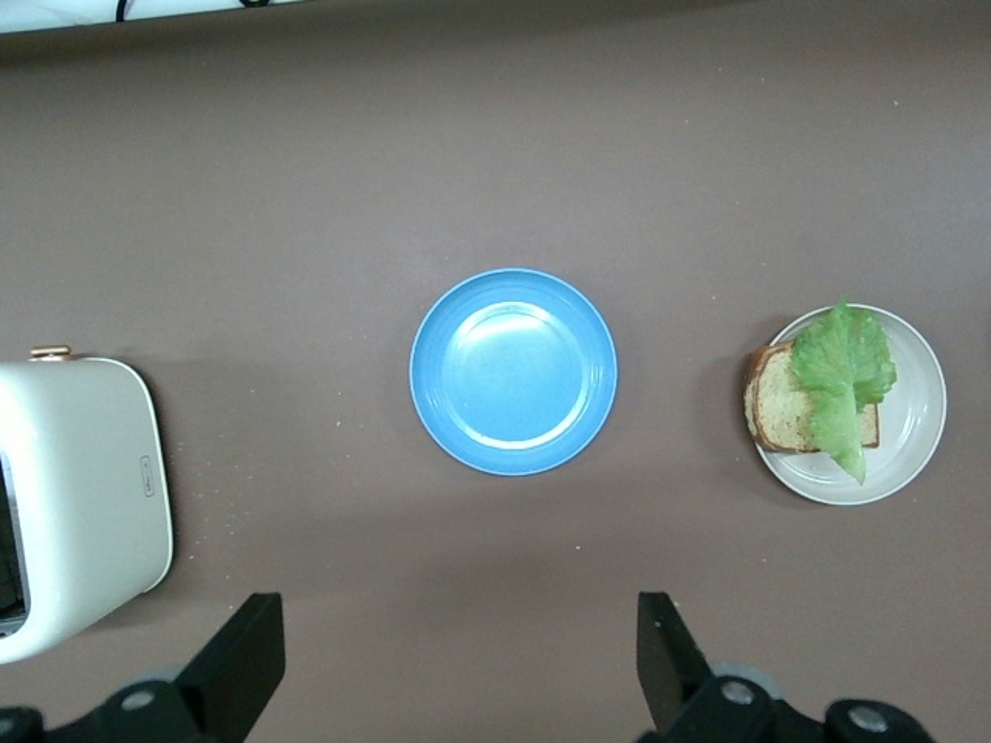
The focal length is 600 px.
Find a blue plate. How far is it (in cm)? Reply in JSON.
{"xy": [514, 352], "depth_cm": 59.2}
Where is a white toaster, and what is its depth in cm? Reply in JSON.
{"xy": [84, 496], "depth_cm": 46.4}
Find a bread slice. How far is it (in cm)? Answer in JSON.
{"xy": [776, 401], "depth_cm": 56.4}
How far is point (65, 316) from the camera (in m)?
0.59
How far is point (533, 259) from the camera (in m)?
0.60
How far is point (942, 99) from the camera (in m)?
0.60
